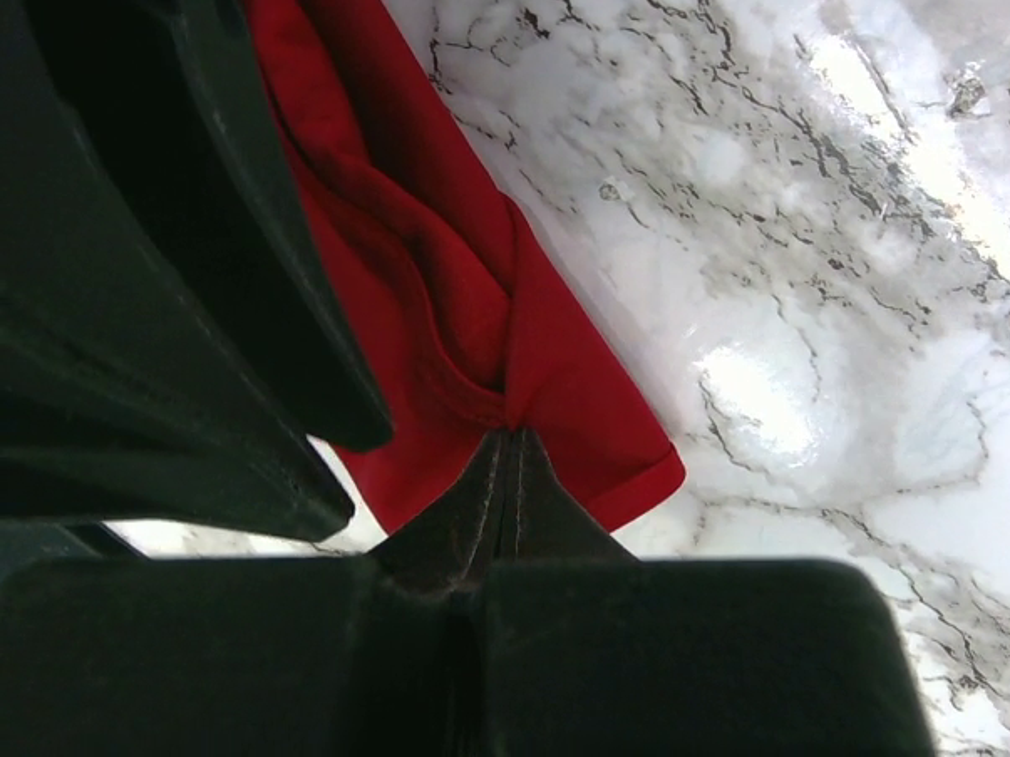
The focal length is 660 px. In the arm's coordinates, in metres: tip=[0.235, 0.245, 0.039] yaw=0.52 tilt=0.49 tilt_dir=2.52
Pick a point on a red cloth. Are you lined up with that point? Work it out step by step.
Red cloth: at (478, 339)
Where the gripper would land: (538, 394)
Gap right in the image ≈ -0.009 m
Gap up in the image ≈ 0.022 m
Image right, in the arm's axes = (cos(yaw), sin(yaw)) = (cos(0.52), sin(0.52)) = (0.868, 0.497)
Image up, in the arm's axes = (-sin(yaw), cos(yaw)) = (-0.497, 0.868)
Move = gap right × image right + gap up × image up = -0.009 × (0.868, 0.497) + 0.022 × (-0.497, 0.868) = (-0.019, 0.015) m
Goal = tip + move = (0.235, 0.245) + (-0.019, 0.015) = (0.216, 0.260) m
Length of the move = √((-0.019)² + 0.015²) = 0.024 m
Lined up (within 0.02 m)? 0.024 ≥ 0.02, so no
